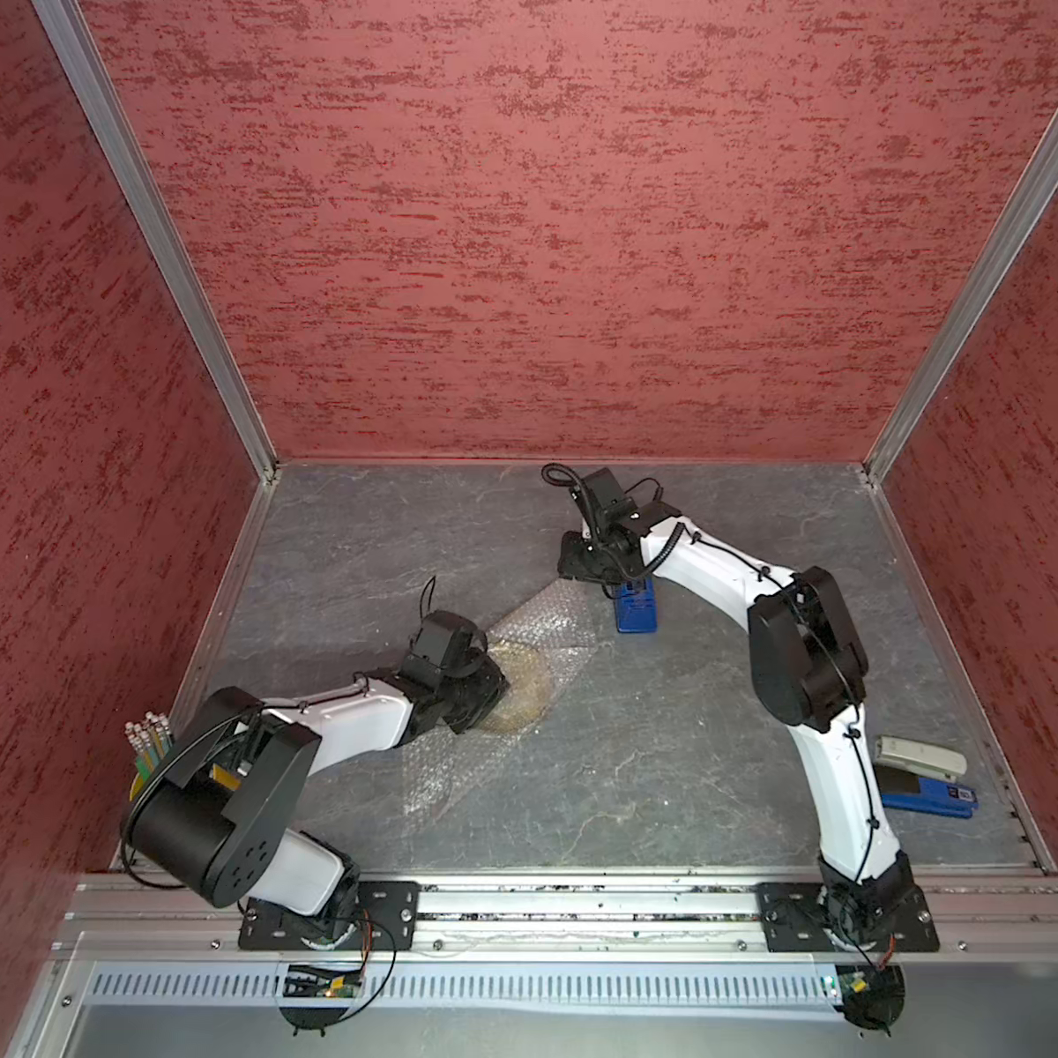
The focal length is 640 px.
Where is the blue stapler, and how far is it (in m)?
(935, 797), 0.819 m
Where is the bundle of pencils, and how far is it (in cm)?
(151, 736), 71.6 cm
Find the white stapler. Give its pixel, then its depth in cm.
(937, 762), 84.3 cm
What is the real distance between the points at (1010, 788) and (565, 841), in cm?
64.4
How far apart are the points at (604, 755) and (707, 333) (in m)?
0.675
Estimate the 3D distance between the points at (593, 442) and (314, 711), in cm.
81.9
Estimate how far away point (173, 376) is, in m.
0.967
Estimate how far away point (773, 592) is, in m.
0.599
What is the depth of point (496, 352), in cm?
106.7
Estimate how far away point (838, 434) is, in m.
1.216
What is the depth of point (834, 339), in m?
1.054
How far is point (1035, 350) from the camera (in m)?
0.878
